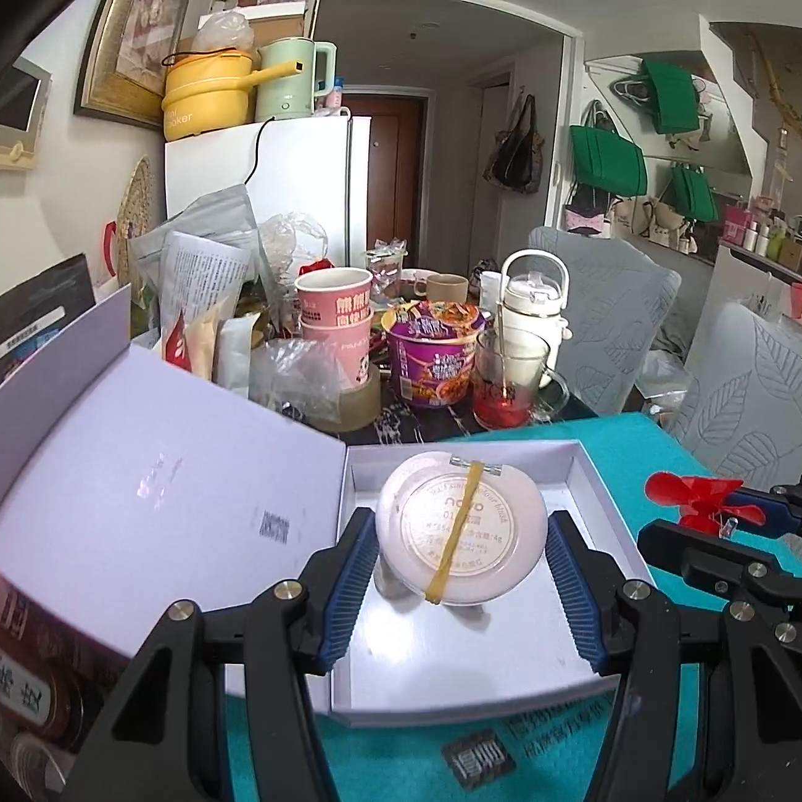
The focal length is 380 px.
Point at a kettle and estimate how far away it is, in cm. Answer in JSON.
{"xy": [533, 301], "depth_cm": 44.3}
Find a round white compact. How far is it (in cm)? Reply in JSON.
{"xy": [502, 541], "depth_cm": 10.4}
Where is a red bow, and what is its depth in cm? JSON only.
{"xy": [698, 496], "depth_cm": 14.1}
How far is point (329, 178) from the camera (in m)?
0.694
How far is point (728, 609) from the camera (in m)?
0.061
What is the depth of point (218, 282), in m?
0.343
